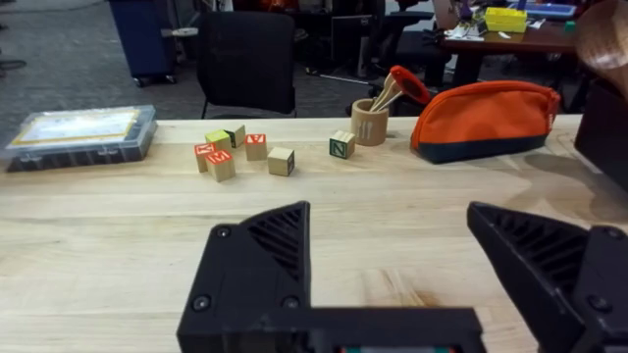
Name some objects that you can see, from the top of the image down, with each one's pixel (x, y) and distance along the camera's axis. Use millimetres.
yellow box: [492, 14]; 1626 mm
yellow box: [492, 26]; 1658 mm
blue cabinet: [144, 28]; 2518 mm
wooden utensil: [601, 32]; 401 mm
black office chair: [244, 59]; 1290 mm
red scissors: [408, 83]; 527 mm
wooden utensil: [393, 90]; 540 mm
orange pencil case: [472, 121]; 525 mm
wooden cup: [370, 128]; 567 mm
wooden letter block: [236, 134]; 572 mm
wooden letter block: [222, 140]; 519 mm
clear plastic organizer box: [45, 140]; 527 mm
wooden letter block: [342, 143]; 537 mm
wooden letter block: [255, 144]; 533 mm
wooden letter block: [200, 151]; 510 mm
wooden letter block: [281, 161]; 502 mm
wooden letter block: [220, 164]; 490 mm

